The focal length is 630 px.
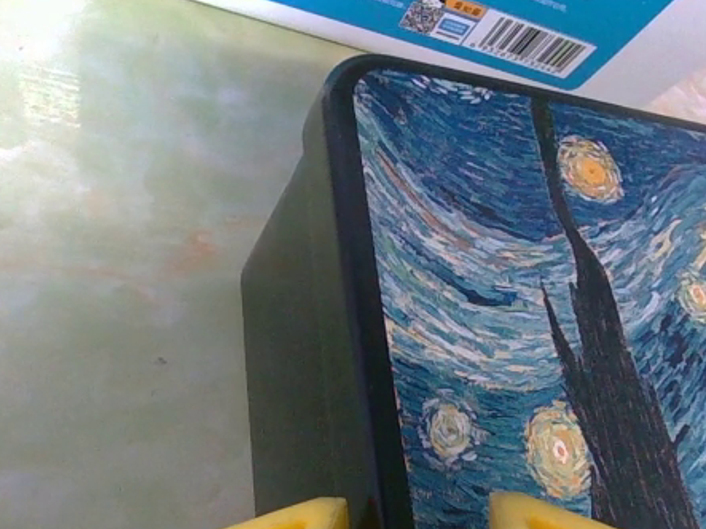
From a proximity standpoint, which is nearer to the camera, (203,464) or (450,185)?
(450,185)

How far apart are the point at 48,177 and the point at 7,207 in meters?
0.014

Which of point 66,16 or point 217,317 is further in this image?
point 66,16

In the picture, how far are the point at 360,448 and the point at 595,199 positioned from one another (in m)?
0.073

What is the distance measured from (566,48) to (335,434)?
18.8 cm

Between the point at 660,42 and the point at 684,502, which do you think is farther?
the point at 660,42

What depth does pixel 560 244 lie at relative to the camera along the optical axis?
0.118m

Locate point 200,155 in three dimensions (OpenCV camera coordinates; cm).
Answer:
(-4.6, -3.3, 19.8)

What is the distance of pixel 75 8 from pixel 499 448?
0.613 feet

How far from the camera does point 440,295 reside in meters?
0.104

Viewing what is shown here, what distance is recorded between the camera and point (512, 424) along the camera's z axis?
3.86 inches

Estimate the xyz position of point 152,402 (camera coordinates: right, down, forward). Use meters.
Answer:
(-0.051, 0.035, 0.163)

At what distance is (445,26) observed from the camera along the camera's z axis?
0.219 meters

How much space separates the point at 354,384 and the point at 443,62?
175 millimetres

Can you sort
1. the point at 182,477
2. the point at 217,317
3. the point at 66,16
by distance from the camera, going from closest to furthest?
1. the point at 182,477
2. the point at 217,317
3. the point at 66,16

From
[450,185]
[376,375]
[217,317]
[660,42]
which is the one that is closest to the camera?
[376,375]

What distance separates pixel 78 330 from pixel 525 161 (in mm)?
117

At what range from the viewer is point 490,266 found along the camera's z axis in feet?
0.361

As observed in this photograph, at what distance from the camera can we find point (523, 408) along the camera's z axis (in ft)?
0.328

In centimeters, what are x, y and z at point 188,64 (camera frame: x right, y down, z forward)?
(-5.3, -6.4, 21.0)

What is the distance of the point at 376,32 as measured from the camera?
8.80 inches

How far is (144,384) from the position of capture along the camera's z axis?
0.164m

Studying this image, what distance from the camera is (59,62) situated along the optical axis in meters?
0.194
